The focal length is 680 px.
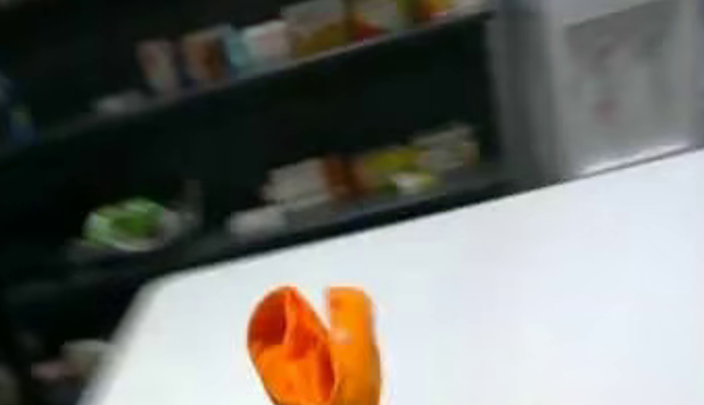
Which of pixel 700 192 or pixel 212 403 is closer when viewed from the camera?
pixel 212 403

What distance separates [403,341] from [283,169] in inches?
52.84

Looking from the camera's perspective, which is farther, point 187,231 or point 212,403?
point 187,231

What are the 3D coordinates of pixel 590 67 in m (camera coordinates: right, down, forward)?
(0.498, -0.279, 1.504)

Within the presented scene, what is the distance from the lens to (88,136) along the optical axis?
6.072ft

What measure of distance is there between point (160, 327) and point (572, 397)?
368mm

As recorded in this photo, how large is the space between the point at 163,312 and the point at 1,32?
1482 mm

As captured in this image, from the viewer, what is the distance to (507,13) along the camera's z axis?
5.646ft

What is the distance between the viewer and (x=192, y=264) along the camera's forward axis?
1696mm

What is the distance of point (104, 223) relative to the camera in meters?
1.676

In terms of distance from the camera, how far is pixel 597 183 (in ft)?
2.128

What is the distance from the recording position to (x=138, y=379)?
1.730 feet

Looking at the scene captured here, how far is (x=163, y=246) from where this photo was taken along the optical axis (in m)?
1.723

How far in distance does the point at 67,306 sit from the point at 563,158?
4.525 feet

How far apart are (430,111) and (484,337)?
1454 millimetres

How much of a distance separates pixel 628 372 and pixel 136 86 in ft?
5.526

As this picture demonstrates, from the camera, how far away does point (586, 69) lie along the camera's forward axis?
150.4 centimetres

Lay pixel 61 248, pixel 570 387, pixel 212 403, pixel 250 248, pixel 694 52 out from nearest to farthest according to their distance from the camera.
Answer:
pixel 570 387 → pixel 212 403 → pixel 694 52 → pixel 250 248 → pixel 61 248

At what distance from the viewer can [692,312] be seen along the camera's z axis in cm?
43.5

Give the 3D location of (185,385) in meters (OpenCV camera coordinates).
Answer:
(-0.126, 0.138, 0.500)

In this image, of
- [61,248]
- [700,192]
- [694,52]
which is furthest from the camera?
[61,248]

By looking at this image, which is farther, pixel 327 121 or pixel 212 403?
pixel 327 121

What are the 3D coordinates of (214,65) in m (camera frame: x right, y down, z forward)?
(-0.353, -0.346, 1.757)
